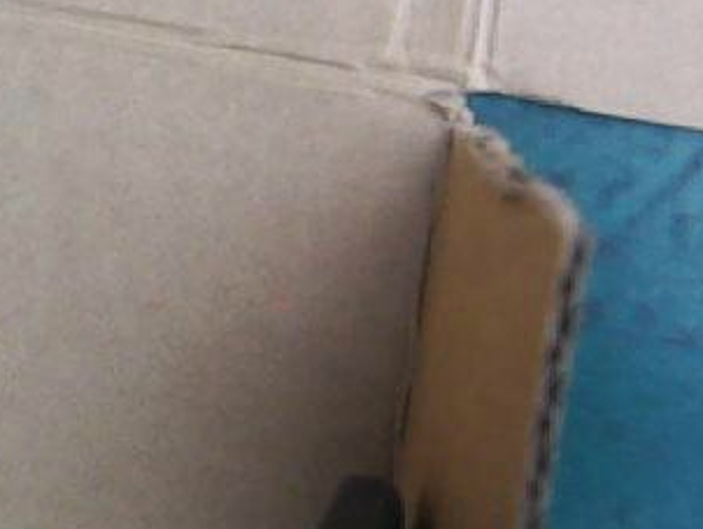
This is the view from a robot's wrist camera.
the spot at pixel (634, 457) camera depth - 0.157 m
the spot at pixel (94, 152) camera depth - 0.163 m
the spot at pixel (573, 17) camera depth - 0.151 m
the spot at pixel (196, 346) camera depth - 0.163 m
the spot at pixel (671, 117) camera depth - 0.150 m
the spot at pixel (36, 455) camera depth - 0.168 m
